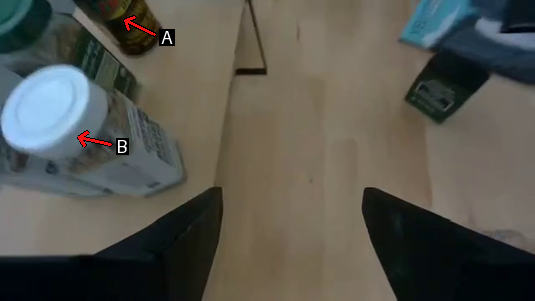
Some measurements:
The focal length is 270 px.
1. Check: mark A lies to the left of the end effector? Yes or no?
Yes
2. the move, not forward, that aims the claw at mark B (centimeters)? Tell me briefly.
Needs 10.0 centimeters left and 1.9 centimeters up to point at mark B.
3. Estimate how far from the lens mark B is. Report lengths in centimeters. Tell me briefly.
Looks like 12.8 centimeters.
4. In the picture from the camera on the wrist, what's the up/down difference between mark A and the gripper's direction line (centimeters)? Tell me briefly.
It's 8.4 centimeters up.
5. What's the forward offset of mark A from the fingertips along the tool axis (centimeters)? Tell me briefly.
Mark A: 15.3 centimeters.
